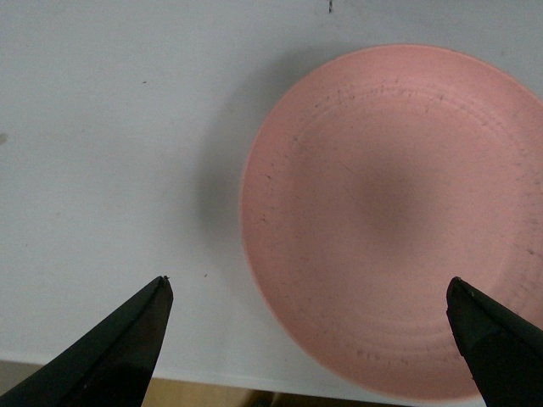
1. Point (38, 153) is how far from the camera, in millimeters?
243 mm
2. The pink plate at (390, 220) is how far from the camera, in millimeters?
232 mm
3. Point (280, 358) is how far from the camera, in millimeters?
216 mm
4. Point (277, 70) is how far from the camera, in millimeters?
260 mm
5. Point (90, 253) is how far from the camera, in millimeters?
228 mm
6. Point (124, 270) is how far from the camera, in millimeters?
226 mm
